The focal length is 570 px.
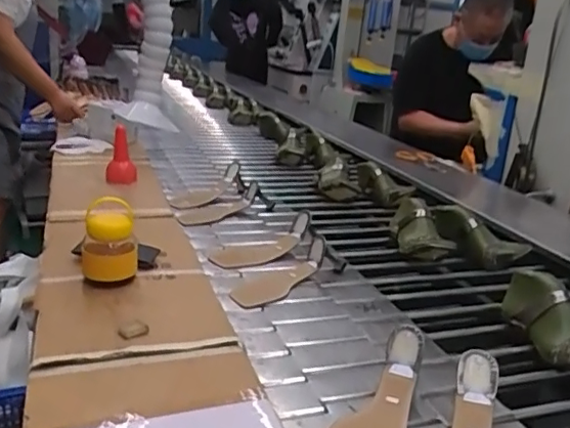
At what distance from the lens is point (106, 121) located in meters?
1.658

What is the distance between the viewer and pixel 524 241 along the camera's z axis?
1131mm

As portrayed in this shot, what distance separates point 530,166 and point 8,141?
65.13 inches

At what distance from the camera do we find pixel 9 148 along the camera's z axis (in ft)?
6.213

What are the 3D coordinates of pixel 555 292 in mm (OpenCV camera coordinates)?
(398, 115, 842)

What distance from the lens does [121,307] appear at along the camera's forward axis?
781mm

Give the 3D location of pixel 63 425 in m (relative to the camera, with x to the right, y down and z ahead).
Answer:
(-0.217, 0.208, 0.561)

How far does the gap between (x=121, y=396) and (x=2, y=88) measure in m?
1.455

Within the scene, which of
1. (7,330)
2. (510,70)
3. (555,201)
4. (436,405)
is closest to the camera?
(436,405)

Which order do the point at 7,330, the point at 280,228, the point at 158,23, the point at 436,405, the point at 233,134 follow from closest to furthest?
the point at 436,405 → the point at 7,330 → the point at 280,228 → the point at 158,23 → the point at 233,134

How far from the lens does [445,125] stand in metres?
2.028

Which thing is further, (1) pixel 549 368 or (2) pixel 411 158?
(2) pixel 411 158

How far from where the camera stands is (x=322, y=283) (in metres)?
1.003

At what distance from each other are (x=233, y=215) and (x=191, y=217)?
0.094 m

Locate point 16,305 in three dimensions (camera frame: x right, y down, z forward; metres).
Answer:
(-0.435, 0.149, 0.926)

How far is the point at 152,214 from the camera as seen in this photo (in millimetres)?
1131

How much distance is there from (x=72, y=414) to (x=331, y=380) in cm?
31.4

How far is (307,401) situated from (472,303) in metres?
0.423

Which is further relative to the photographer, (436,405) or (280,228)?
(280,228)

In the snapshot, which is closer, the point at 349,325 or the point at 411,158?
the point at 349,325

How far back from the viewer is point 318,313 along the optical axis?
89.9cm

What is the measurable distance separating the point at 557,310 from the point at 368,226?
0.565m

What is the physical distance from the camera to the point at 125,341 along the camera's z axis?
0.703m
